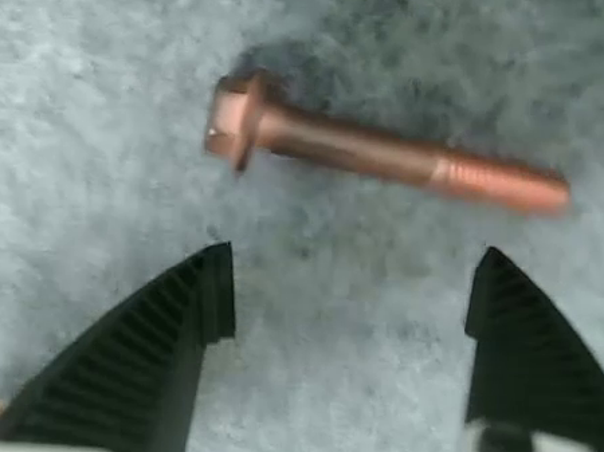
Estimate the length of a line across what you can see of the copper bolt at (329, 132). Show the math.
Actual size ≈ 6.5 cm
Opposite edges: (210, 114), (515, 160)
Size in the image = √((515 - 210)² + (160 - 114)²) = 308 px
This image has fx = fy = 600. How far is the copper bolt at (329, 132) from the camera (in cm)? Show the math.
Distance = focal length · actual size / size in the image = 600 · 6.5 / 308 = 12.7 cm
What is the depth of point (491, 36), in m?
0.115
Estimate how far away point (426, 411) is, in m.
0.177
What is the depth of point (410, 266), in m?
0.147
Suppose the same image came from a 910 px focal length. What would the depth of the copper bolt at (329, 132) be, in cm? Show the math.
Distance = focal length · actual size / size in the image = 910 · 6.5 / 308 = 19.2 cm
